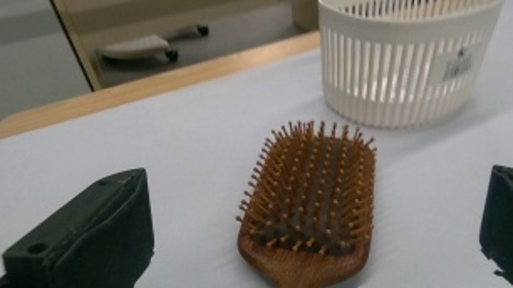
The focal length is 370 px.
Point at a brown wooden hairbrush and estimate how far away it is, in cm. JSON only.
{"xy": [305, 220], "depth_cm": 22.3}
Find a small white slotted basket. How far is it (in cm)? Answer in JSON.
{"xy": [408, 22], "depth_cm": 25.8}
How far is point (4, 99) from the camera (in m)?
1.200
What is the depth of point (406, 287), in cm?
21.2
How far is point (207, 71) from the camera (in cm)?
48.1
